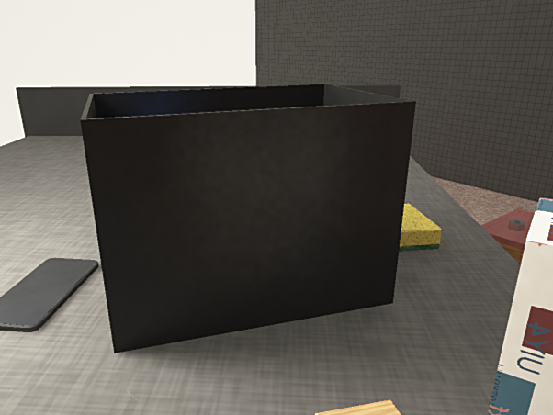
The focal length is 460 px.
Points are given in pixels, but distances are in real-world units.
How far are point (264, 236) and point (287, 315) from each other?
0.317ft

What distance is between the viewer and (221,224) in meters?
0.418

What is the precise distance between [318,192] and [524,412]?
252mm

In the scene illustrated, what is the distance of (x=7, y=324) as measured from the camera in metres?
0.452

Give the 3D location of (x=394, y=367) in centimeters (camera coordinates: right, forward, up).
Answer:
(10.5, 41.6, -14.4)

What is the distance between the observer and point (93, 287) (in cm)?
53.9

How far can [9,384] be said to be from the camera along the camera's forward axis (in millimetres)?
383

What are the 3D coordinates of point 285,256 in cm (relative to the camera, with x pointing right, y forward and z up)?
(0.8, 45.2, -4.9)

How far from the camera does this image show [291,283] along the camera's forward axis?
46.5cm

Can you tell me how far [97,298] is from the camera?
51.6 cm

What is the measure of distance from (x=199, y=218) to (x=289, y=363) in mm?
155

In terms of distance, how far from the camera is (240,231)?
42.7cm

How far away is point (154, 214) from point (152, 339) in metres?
0.128

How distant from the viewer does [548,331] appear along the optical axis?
21.6cm

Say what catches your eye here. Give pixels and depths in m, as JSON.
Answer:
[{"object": "phone", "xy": [37, 296], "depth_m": 0.504}]
